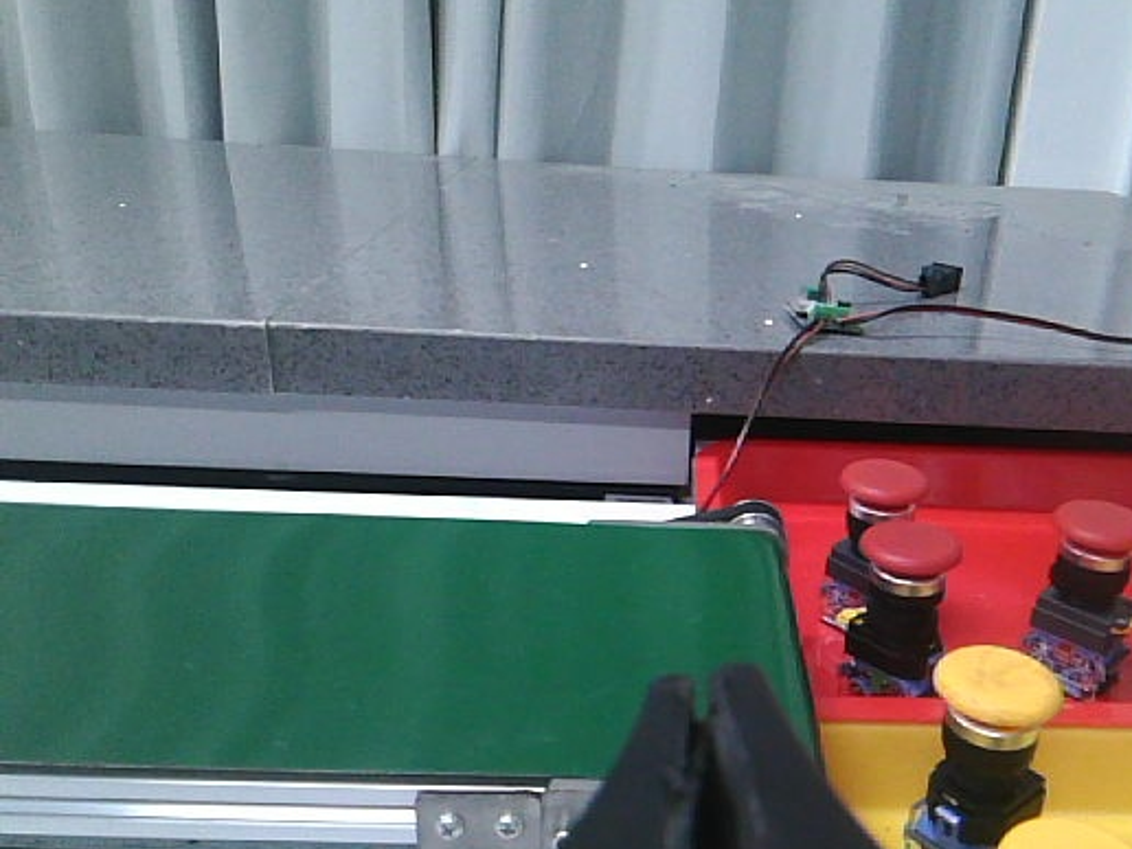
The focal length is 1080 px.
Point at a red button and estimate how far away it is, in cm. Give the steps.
Pixel: (904, 547)
Edge pixels: (860, 545), (958, 554)
Size in pixels = sqrt((958 - 860)^2 + (554 - 545)^2) = 98 px
Physical size ≈ 3.6 cm
Distance = focal length * physical size / size in pixels = 1080 * 3.6 / 98 = 39.7 cm
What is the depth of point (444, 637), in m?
0.350
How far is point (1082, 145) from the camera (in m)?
1.208
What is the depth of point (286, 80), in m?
1.183
